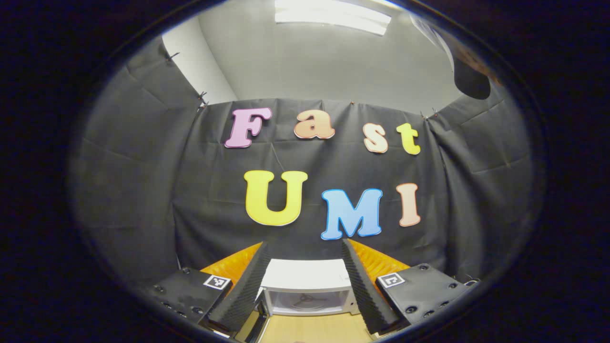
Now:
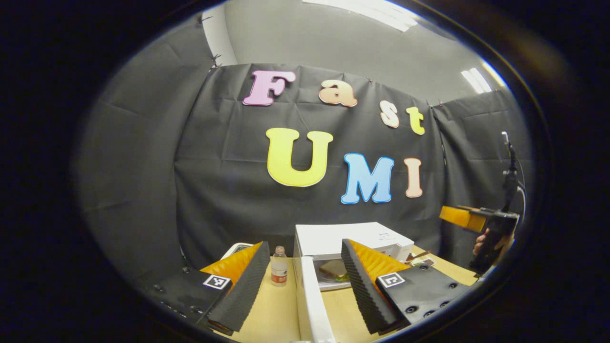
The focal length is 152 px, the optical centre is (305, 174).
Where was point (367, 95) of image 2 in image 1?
[348, 121]
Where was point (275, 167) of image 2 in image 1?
[252, 208]
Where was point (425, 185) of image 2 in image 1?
[425, 210]
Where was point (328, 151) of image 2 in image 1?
[302, 190]
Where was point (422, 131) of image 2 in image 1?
[417, 150]
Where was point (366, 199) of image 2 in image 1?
[350, 234]
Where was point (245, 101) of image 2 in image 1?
[226, 143]
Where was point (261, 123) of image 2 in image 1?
[240, 165]
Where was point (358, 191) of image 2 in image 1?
[340, 227]
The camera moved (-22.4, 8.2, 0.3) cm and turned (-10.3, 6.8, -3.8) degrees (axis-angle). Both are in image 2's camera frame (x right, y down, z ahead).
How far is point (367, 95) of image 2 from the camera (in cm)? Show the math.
Match in image 1: (348, 121)
Lens distortion: too large to triangulate
Estimated depth ~ 87.1 cm
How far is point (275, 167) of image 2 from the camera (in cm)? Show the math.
Match in image 1: (252, 208)
Lens distortion: too large to triangulate
Estimated depth ~ 73.0 cm
